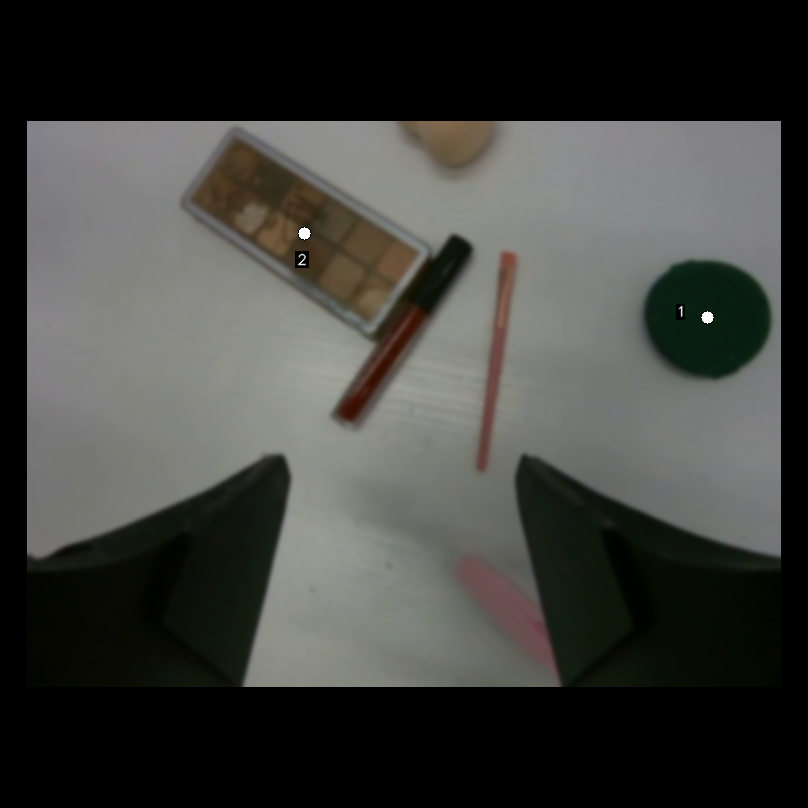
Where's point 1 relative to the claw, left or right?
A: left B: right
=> B
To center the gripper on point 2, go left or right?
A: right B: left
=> B
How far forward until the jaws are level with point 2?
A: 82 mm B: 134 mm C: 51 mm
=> B
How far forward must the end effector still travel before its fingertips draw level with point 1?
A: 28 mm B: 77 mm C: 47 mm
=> B
